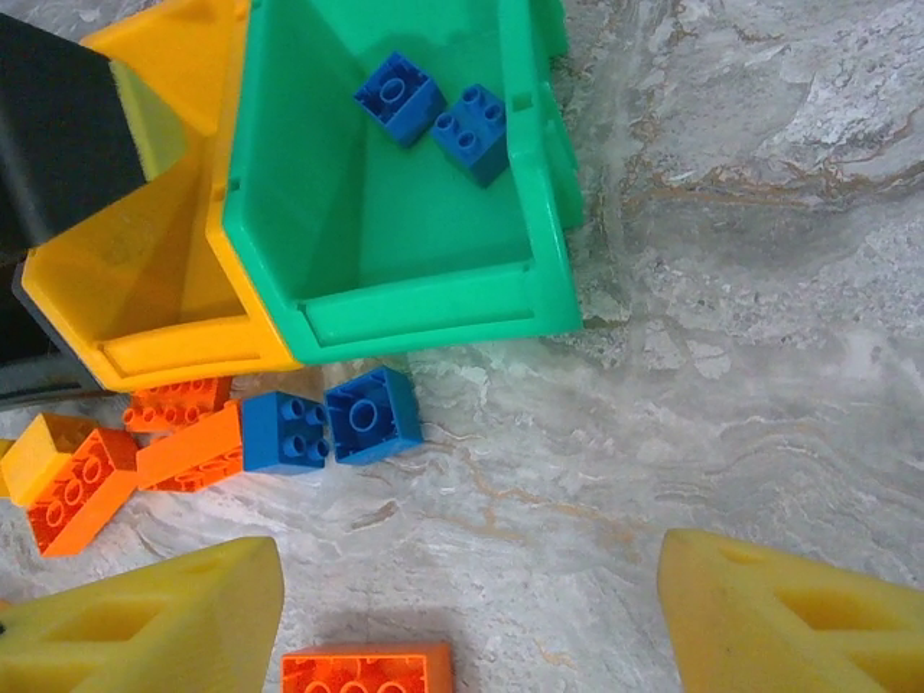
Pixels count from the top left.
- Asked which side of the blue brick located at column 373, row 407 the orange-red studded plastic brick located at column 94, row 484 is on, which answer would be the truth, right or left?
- Left.
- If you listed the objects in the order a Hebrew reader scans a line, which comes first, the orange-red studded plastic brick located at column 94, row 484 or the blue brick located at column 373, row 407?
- The blue brick.
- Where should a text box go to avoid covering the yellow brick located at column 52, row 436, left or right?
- Right.
